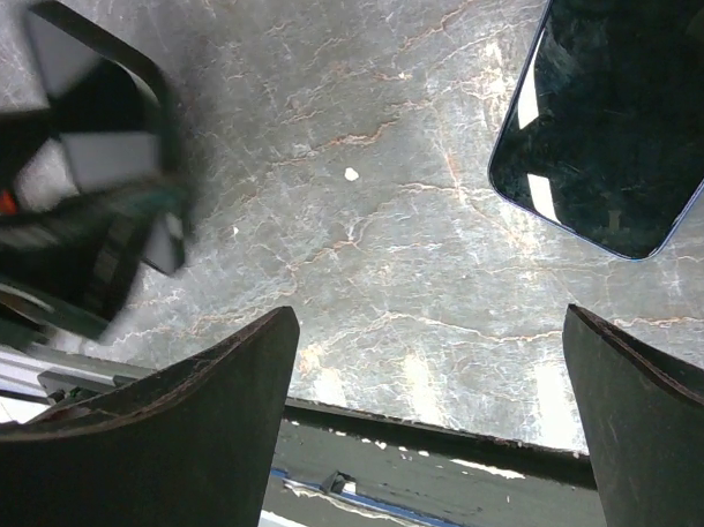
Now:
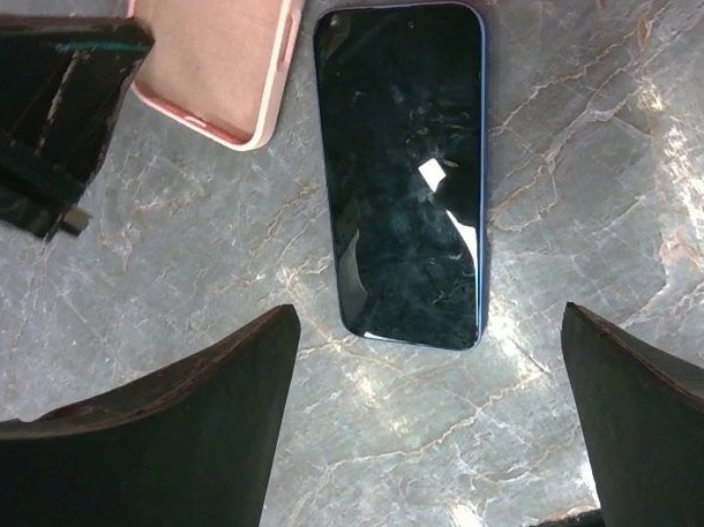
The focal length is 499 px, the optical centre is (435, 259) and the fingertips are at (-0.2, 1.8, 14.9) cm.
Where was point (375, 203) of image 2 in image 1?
[613, 32]
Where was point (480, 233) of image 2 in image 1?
out of view
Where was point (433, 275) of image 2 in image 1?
[642, 156]
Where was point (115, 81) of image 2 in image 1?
out of view
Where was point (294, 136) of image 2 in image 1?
out of view
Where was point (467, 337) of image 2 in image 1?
[642, 244]
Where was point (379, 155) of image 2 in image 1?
out of view
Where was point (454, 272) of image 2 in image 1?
[673, 163]
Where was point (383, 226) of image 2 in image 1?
[609, 69]
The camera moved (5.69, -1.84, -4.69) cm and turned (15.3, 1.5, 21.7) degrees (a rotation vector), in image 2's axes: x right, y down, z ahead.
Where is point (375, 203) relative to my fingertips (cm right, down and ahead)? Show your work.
Same point in image 1: (613, 32)
Lens distortion: small
Without the rotation = (613, 32) rotated by (-15.3, -1.5, -21.7) degrees = (520, 136)
Parallax in x = 520 − 375 = 145 px
Pixels from centre = 520 − 435 = 85 px
Depth = (focal length × move right − pixels from centre × move ahead) / parallax = (499 × 5.69 − 85 × (-4.69)) / 145 = (2839.31 − (-398.65)) / 145 = 3237.96 / 145 = 22.3 cm
Right of the camera = (x − centre x) × depth / focal length = (375 − 435) × 22.3 / 499 = -2.7 cm
Down from the camera = (y − centre y) × depth / focal length = (203 − 259) × 22.3 / 499 = -2.5 cm
Offset = (right, down, depth) − fingertips = (-2.7, -2.5, 22.3) − (-0.2, 1.8, 14.9) = (-2.5, -4.3, 7.4) cm
Would the fingertips close on that exact spot? no
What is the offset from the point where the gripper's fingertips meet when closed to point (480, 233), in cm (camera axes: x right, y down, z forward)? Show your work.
Same point in image 1: out of view, so can't triangulate
Estimated depth ≈ 20.9 cm
Right of the camera = (x − centre x) × depth / focal length = (480 − 435) × 20.9 / 499 = 1.9 cm
Down from the camera = (y − centre y) × depth / focal length = (233 − 259) × 20.9 / 499 = -1.1 cm
Offset = (right, down, depth) − fingertips = (1.9, -1.1, 20.9) − (-0.2, 1.8, 14.9) = (2.1, -2.9, 6.0) cm
Would the fingertips close on that exact spot? no
